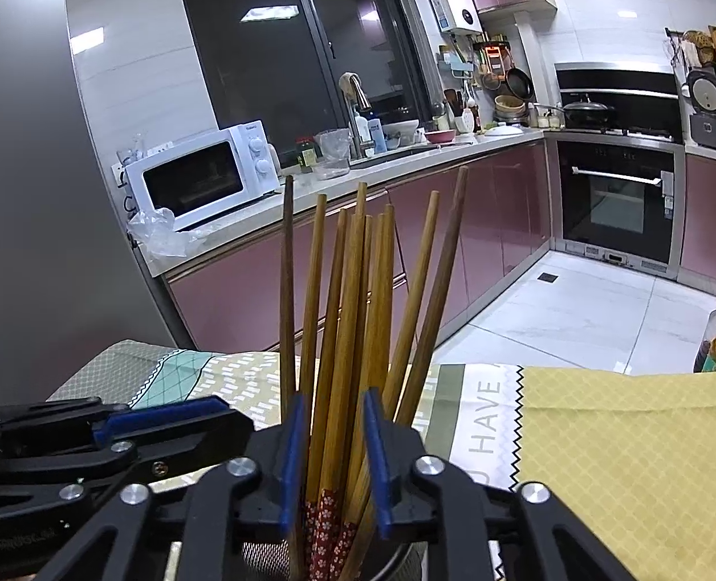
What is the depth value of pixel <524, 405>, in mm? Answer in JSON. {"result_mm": 249}
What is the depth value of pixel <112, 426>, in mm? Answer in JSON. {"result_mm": 105}
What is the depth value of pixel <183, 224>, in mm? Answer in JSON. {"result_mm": 919}
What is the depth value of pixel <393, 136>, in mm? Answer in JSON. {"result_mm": 1727}
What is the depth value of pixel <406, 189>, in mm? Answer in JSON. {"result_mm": 1162}
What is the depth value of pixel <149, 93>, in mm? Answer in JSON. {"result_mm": 1020}
